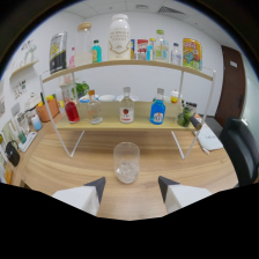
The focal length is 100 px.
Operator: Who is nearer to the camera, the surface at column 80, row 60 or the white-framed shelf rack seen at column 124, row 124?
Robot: That would be the surface at column 80, row 60.
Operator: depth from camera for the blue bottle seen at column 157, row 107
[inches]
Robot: It's about 9.9 inches away.
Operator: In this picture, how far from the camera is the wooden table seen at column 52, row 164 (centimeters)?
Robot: Its depth is about 32.3 centimeters.
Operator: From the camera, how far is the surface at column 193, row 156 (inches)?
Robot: It's roughly 14.5 inches from the lens.
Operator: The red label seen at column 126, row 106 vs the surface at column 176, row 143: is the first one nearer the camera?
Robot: yes
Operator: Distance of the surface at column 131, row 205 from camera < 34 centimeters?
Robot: yes
